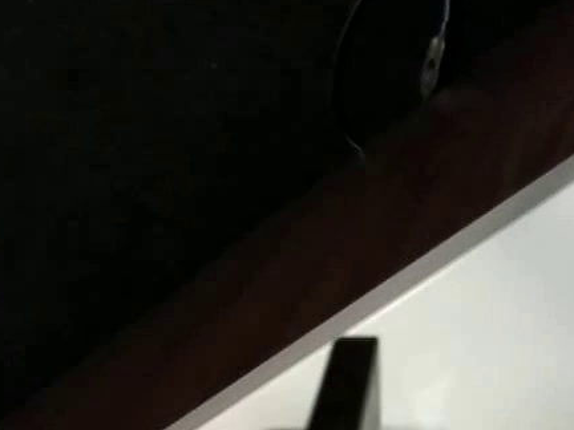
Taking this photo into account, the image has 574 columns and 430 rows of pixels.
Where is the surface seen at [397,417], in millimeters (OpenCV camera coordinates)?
(46, 85, 404)

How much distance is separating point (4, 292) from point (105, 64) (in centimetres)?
42.7

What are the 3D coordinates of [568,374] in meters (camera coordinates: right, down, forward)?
(0.110, 0.063, 0.369)

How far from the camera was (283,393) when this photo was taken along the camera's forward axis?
0.419 metres

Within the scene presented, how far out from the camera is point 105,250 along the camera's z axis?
1504 mm

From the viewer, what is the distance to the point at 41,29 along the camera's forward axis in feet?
4.574

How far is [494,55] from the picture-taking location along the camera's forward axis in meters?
1.203

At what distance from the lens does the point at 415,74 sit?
4.083ft

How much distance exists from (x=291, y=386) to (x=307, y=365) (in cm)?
1.3

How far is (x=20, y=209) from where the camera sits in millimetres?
1520

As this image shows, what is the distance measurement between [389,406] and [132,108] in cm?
104.9

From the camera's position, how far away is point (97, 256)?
1.512 meters

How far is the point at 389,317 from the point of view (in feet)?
1.268

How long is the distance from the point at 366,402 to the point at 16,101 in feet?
4.536

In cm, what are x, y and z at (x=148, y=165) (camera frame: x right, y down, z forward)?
(-18.8, -6.8, 142.5)

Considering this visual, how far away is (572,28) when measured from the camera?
3.565ft
